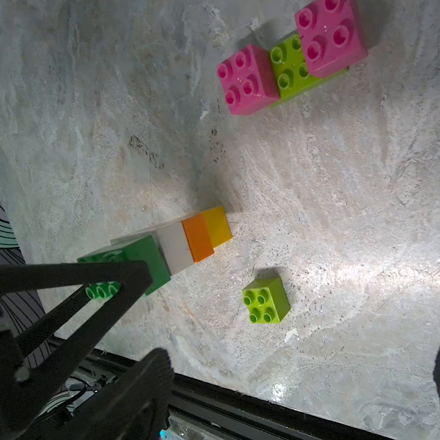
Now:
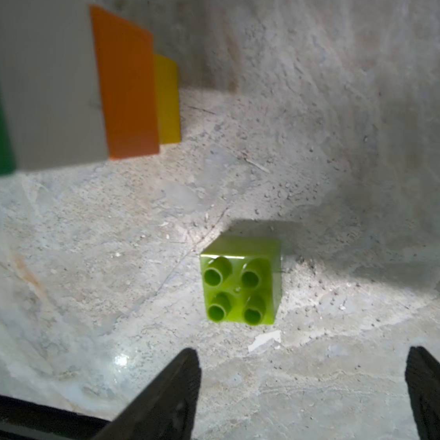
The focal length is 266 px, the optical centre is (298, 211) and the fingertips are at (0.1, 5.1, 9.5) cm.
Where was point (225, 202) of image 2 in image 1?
[252, 262]
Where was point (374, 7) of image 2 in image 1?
[283, 162]
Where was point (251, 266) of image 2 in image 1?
[260, 293]
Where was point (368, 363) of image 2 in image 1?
[347, 345]
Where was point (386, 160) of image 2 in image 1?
[312, 227]
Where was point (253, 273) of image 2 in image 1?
[261, 297]
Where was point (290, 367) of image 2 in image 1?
[307, 351]
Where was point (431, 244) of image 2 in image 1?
[351, 266]
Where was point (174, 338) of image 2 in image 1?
[250, 338]
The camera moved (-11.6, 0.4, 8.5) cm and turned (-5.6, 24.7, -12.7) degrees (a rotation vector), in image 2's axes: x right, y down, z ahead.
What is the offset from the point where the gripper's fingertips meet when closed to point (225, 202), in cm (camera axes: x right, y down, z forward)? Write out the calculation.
In image 1: (252, 262)
Lens distortion: small
With the camera's turn undone = (252, 262) rotated by (5.6, -24.7, 12.7) degrees = (108, 215)
Disparity in x = 108 - 225 = -117 px
Pixels from centre = 108 - 298 = -190 px
Depth = (focal length * move right - pixels from centre * move ahead) / disparity = (266 * (-11.6) - (-190) * 8.5) / (-117) = (-3085.6 - (-1615)) / (-117) = -1470.6 / (-117) = 12.6 cm
Right of the camera = (x - centre x) * depth / focal length = (225 - 298) * 12.6 / 266 = -3.5 cm
Down from the camera = (y - centre y) * depth / focal length = (202 - 211) * 12.6 / 266 = -0.4 cm
From the fingertips = (right, down, depth) - fingertips = (-3.5, -0.4, 12.6) - (0.1, 5.1, 9.5) = (-3.6, -5.5, 3.1) cm
Would the fingertips close on that exact spot? no
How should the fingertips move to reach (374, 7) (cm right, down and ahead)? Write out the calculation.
In image 1: (283, 162)
Lens distortion: small
With the camera's turn undone = (283, 162) rotated by (5.6, -24.7, 12.7) degrees = (173, 110)
Disparity in x = 173 - 374 = -201 px
Pixels from centre = 173 - 298 = -125 px
Depth = (focal length * move right - pixels from centre * move ahead) / disparity = (266 * (-11.6) - (-125) * 8.5) / (-201) = (-3085.6 - (-1062.5)) / (-201) = -2023.1 / (-201) = 10.1 cm
Right of the camera ~ 2.9 cm
Down from the camera ~ -7.2 cm
From the fingertips = (right, down, depth) - fingertips = (2.9, -7.2, 10.1) - (0.1, 5.1, 9.5) = (2.8, -12.3, 0.6) cm
Would the fingertips close on that exact spot? no
